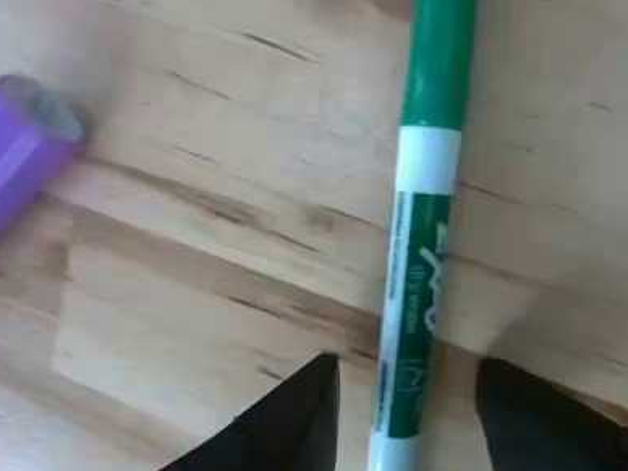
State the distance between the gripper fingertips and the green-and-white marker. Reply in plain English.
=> About 1.0 inches from the green-and-white marker.
